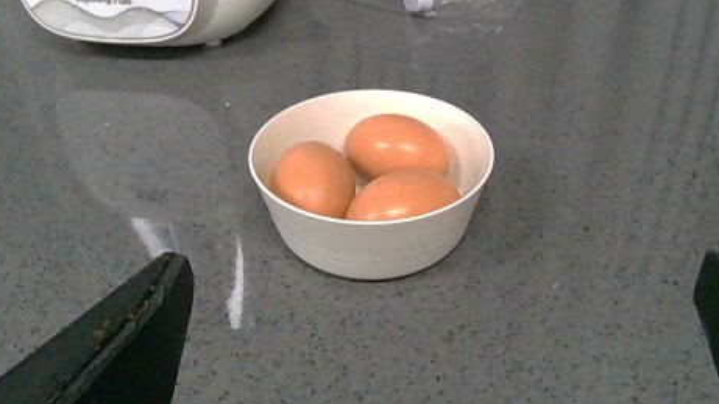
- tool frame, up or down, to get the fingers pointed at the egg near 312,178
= down
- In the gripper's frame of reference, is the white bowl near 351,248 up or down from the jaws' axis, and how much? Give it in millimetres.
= down 109
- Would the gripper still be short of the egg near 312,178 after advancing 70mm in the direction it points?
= Yes
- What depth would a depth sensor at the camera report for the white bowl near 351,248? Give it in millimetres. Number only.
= 269
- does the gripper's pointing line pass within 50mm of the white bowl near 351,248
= No
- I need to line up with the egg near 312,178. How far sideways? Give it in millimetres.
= left 41
